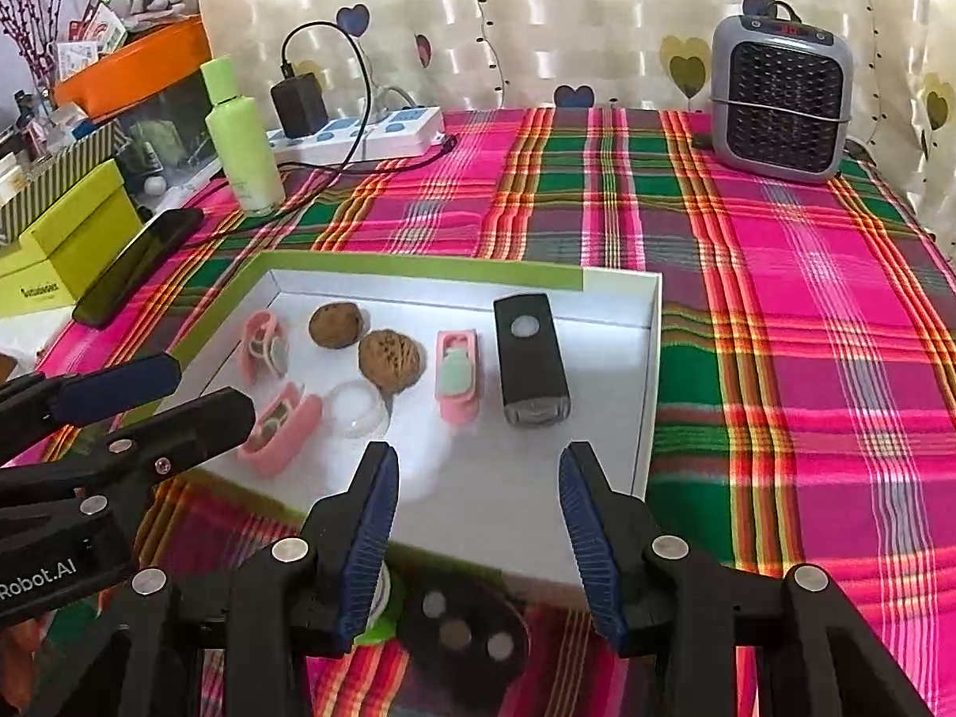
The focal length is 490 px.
How far away from the viewer does the black rectangular block located at [529, 358] sit? Report lengths in cm. Just the number. -> 20.8
Teleop here, how wide is the black rectangular block located at [529, 358] so I can set the jaws? Report lengths in cm. Just the number. -> 2.6
